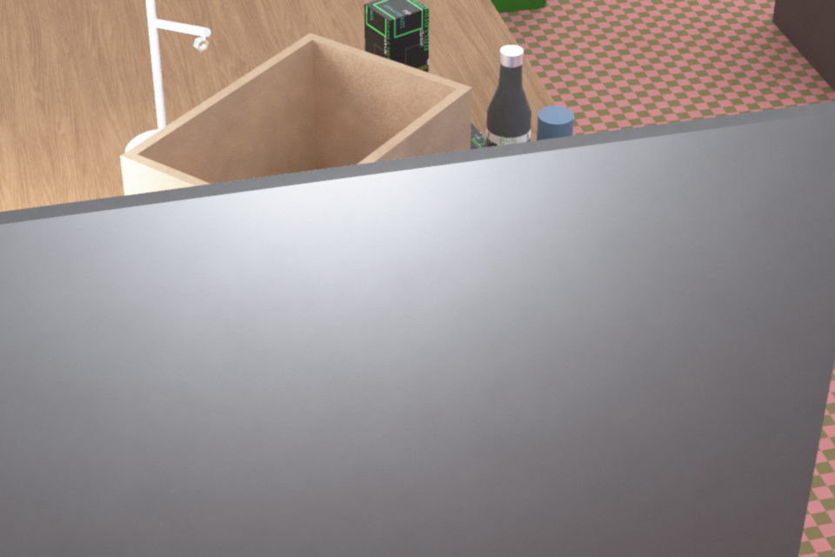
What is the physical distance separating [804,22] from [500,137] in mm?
2187

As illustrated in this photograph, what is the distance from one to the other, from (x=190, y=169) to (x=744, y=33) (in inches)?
100.52

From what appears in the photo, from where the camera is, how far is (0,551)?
5.639ft

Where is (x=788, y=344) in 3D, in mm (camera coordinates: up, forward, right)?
(-68, 1827, 386)

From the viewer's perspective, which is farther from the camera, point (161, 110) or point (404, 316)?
point (161, 110)

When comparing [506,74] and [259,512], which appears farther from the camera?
[506,74]

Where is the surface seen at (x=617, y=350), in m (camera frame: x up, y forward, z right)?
(-0.072, 1.772, 0.202)

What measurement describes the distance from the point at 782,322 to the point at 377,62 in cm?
73.8

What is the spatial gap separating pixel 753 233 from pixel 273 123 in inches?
32.60

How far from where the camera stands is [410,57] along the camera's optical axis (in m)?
2.512

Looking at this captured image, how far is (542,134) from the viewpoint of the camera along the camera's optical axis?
8.198 ft

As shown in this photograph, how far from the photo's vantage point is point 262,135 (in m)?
2.336

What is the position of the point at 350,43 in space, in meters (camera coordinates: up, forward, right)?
(0.376, 2.811, -0.106)

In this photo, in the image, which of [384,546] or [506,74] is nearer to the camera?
[384,546]

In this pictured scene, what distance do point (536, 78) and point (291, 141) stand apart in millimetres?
493

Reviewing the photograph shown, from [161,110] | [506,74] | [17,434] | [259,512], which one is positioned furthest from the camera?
[161,110]

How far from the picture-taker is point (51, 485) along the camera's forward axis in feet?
5.535

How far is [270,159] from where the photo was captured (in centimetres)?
237.1

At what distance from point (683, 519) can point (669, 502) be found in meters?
0.035

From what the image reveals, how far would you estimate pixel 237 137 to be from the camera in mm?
2288

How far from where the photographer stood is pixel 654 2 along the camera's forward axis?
15.107ft

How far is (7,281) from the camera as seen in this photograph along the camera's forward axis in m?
1.542

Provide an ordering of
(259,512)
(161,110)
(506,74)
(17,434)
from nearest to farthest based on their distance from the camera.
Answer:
(17,434) → (259,512) → (506,74) → (161,110)
